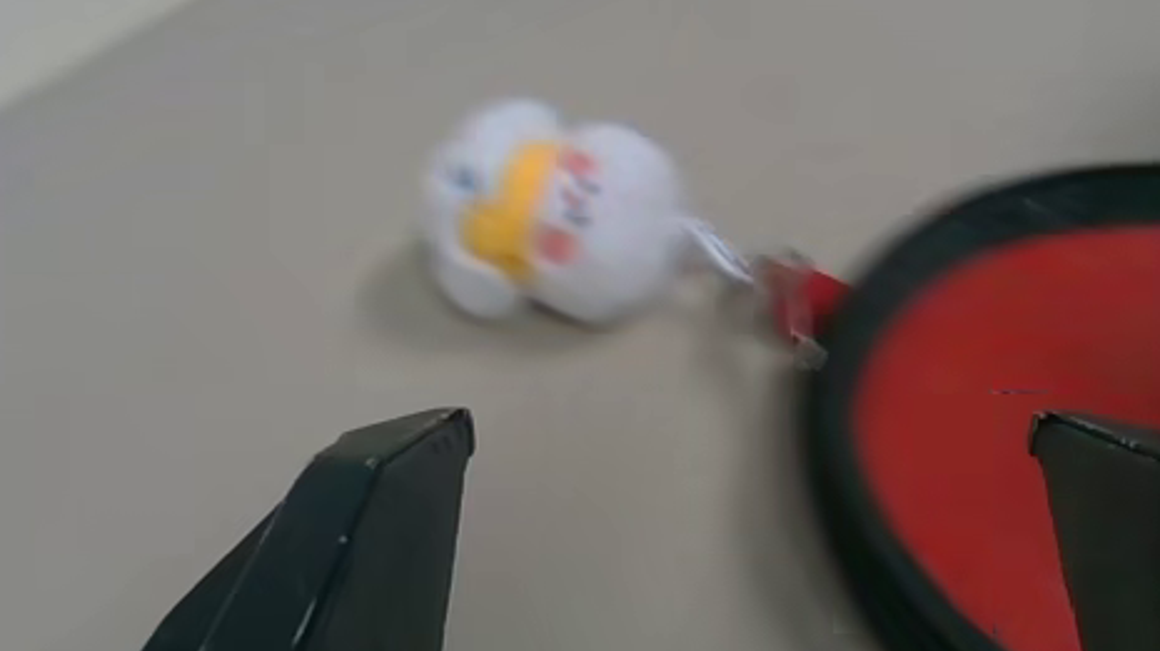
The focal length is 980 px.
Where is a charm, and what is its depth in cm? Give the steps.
Location: (545, 210)
Edges: (621, 319), (648, 141)
Size in the image = √((648 − 621)² + (319 − 141)²) = 180 px
Real size ≈ 4.5 cm
Depth = focal length × real size ÷ size in the image = 980 × 4.5 ÷ 180 = 24.5 cm
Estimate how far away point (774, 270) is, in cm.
24.2
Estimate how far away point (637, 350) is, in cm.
25.2
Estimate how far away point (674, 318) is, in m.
0.258
